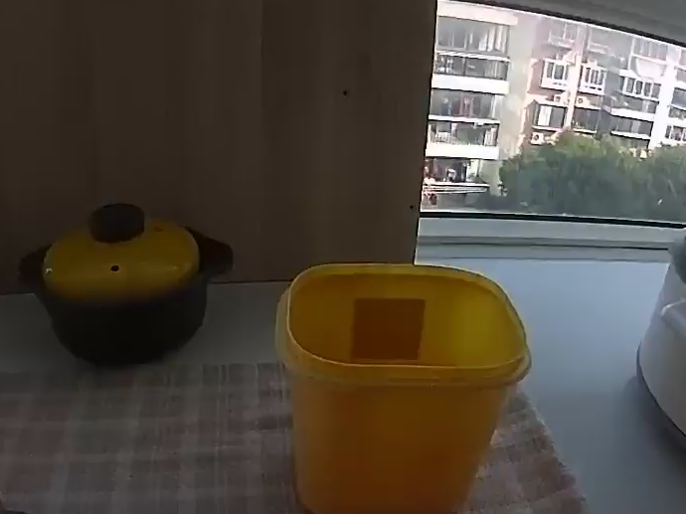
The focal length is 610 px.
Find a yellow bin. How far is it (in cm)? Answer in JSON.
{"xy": [394, 345], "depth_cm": 43.4}
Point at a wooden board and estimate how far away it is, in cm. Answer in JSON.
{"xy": [212, 59], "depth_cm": 53.9}
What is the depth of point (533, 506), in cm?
41.4
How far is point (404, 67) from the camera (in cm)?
56.4
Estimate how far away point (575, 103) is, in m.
0.701
